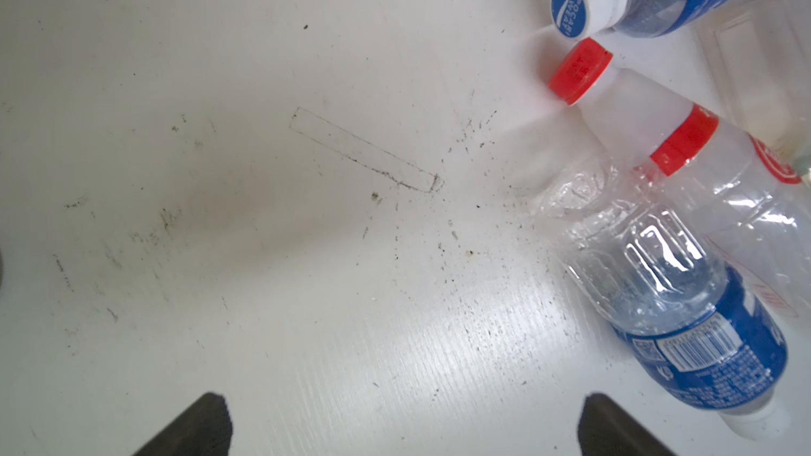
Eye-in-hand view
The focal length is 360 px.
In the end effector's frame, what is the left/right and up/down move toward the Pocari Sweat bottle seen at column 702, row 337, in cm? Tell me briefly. Move the gripper 13.3 cm right and 3.3 cm down.
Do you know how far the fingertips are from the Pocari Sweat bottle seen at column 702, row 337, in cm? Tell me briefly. My estimate: 14.9 cm.
